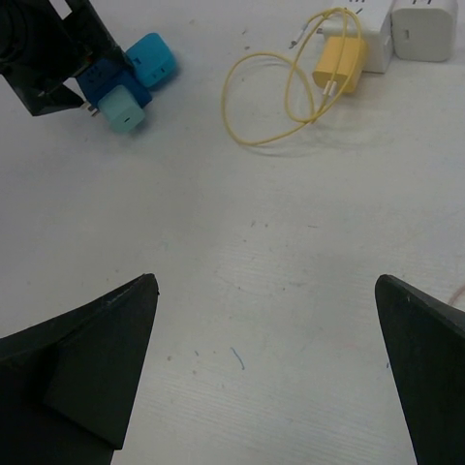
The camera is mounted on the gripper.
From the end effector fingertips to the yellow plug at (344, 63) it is 28.7 cm.
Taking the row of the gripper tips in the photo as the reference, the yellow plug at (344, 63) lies above it.
